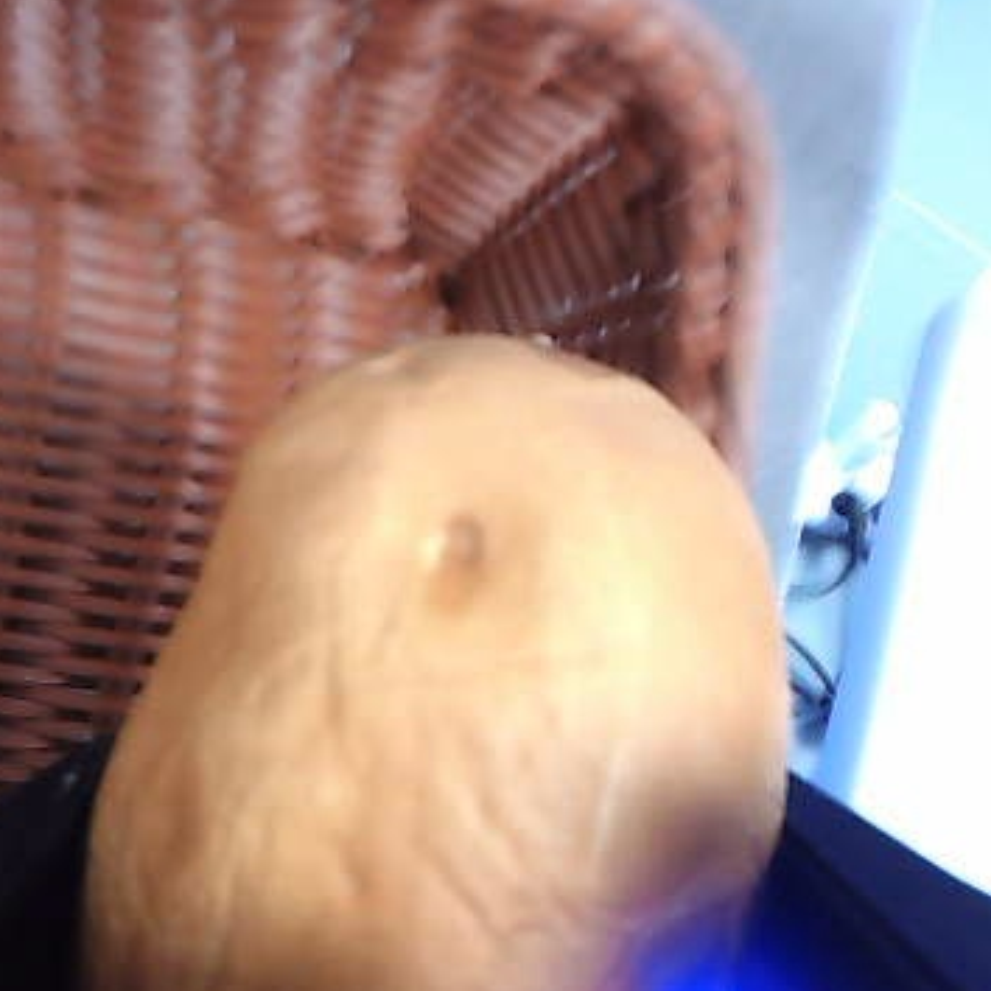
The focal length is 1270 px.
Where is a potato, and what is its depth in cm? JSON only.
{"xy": [443, 796], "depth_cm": 9.3}
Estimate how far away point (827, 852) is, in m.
0.110
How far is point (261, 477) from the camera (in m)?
0.112
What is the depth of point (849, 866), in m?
0.108
